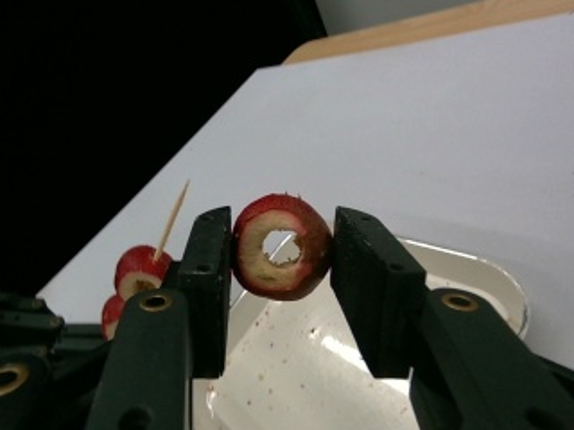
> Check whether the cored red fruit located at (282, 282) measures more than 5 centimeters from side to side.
nope
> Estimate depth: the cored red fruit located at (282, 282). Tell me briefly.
Measured from the camera, the cored red fruit located at (282, 282) is 8.6 centimeters away.
